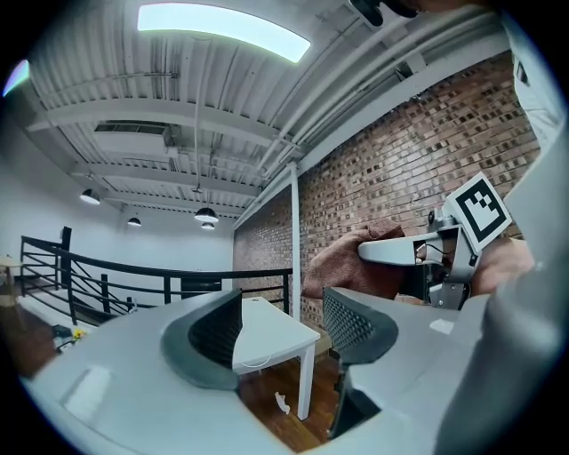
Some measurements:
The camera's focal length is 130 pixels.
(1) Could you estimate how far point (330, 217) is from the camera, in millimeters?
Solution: 1430
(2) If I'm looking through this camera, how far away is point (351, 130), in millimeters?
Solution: 1208
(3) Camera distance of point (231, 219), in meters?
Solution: 5.946
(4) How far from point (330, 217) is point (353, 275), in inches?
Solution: 52.6
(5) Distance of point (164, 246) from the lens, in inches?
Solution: 171.4
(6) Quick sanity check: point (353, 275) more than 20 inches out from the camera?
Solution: no
